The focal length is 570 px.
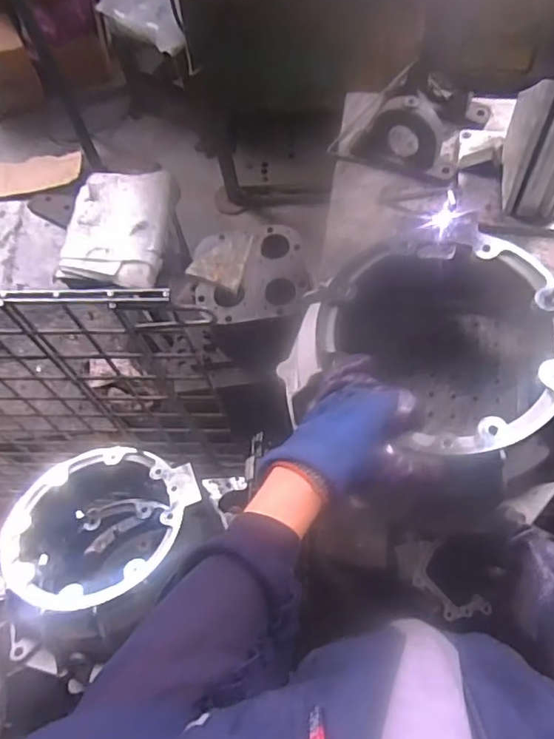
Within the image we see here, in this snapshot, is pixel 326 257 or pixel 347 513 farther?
pixel 347 513

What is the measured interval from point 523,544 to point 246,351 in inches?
32.28

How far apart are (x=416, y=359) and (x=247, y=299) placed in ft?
1.72

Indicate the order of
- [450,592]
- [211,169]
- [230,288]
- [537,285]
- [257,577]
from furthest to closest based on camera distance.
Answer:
1. [211,169]
2. [230,288]
3. [450,592]
4. [537,285]
5. [257,577]

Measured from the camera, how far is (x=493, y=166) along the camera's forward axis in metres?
0.78

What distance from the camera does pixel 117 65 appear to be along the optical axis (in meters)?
1.96

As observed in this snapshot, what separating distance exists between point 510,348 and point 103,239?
1004 mm

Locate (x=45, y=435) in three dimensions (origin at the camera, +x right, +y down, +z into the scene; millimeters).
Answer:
(-360, 104, 913)

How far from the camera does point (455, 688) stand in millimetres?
219

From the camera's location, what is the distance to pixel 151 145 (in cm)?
191.6

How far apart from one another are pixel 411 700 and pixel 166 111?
204.1 cm

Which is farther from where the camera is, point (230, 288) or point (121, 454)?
point (230, 288)

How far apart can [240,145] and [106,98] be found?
0.55 m

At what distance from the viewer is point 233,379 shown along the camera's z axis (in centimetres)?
123.6

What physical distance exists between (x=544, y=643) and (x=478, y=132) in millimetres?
672

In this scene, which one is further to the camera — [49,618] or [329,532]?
[329,532]

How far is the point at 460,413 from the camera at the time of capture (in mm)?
623

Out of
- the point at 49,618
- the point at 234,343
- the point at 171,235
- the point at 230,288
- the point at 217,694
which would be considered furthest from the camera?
the point at 171,235

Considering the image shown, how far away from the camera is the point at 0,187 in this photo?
184.8cm

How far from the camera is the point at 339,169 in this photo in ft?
2.73

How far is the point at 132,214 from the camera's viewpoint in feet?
4.55

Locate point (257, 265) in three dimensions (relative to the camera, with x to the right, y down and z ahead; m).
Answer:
(-0.037, -0.199, 1.140)

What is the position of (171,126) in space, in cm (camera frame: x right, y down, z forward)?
(-33.9, -78.6, 195.4)
